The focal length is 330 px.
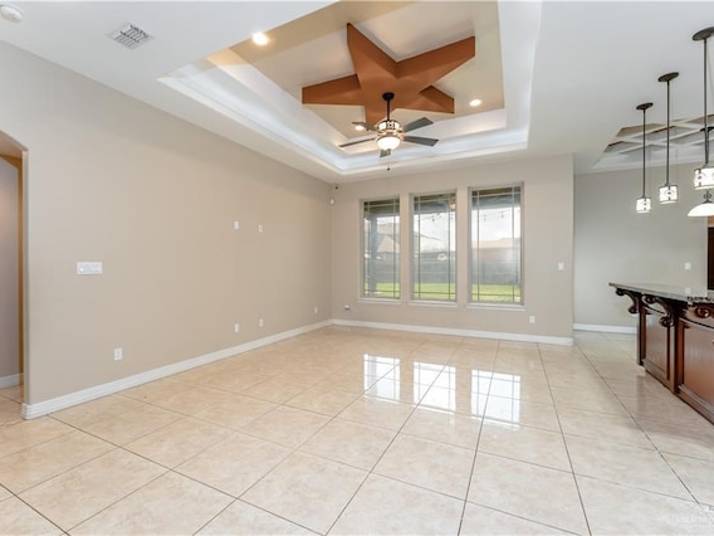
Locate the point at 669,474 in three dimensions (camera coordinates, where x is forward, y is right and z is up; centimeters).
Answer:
(223, 203, -135)

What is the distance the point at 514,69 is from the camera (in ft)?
11.6

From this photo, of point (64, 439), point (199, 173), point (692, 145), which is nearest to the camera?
point (64, 439)

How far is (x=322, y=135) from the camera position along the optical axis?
18.6ft

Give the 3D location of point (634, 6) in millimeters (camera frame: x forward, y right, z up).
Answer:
(2376, 1928, 1821)

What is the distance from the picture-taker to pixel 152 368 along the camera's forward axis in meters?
3.89

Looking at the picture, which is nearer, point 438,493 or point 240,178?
point 438,493

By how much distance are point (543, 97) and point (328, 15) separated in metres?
2.46

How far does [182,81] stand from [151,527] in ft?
13.2

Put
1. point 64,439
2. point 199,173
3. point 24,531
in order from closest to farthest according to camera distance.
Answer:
point 24,531, point 64,439, point 199,173

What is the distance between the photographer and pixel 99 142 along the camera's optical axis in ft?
11.1

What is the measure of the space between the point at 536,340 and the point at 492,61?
14.7 ft

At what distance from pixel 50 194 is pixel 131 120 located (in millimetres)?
1234

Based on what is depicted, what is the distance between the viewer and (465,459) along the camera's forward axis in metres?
2.36

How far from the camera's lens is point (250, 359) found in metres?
4.79

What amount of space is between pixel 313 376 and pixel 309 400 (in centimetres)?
73

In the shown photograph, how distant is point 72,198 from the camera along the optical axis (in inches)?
125

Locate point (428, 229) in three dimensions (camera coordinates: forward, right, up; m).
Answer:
(6.98, 1.47, 0.81)

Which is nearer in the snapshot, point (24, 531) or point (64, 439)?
point (24, 531)

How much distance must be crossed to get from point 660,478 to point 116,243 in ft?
16.6

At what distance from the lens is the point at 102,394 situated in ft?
11.1

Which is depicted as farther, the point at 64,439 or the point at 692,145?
the point at 692,145

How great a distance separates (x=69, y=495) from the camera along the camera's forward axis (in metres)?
1.93
